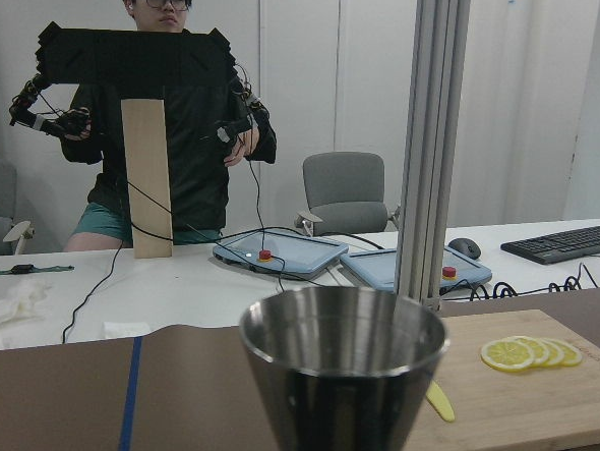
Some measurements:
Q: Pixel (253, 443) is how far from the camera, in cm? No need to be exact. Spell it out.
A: forty-five centimetres
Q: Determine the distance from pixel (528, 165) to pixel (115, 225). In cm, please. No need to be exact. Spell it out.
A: two hundred eleven centimetres
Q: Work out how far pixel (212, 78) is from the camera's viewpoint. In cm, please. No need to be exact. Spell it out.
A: one hundred thirteen centimetres
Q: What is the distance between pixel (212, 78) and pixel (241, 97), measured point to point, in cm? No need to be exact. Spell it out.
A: eleven centimetres
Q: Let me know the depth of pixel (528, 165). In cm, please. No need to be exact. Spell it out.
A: two hundred fifty-three centimetres
